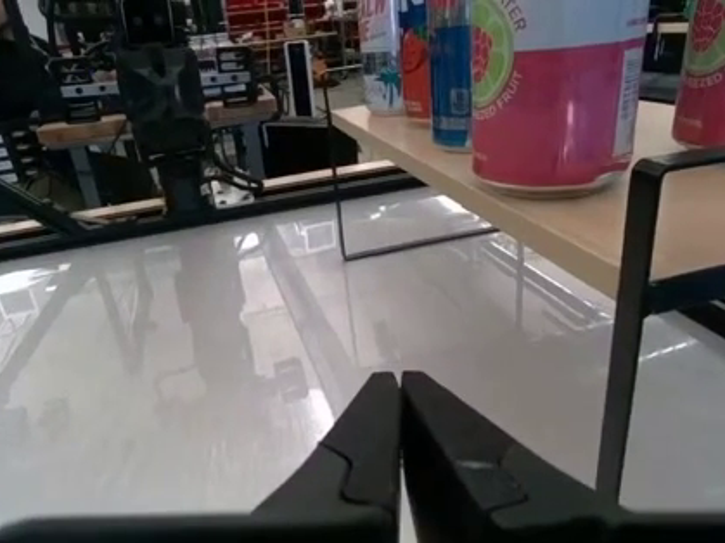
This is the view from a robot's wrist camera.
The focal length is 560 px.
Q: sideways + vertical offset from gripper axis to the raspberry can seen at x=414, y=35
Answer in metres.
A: The gripper should go 0.034 metres to the right and 0.096 metres up.
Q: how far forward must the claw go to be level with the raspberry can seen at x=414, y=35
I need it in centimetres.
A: Estimated 31.6 centimetres.
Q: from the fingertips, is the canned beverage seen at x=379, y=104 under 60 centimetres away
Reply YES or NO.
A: YES.
